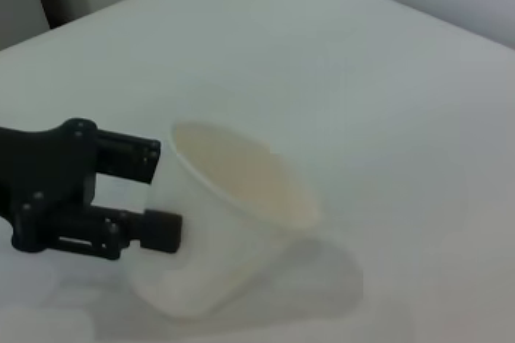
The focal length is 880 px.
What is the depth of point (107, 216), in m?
0.428
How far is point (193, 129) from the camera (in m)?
0.476
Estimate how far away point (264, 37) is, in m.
0.724
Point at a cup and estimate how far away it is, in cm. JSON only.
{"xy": [223, 213], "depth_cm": 42.9}
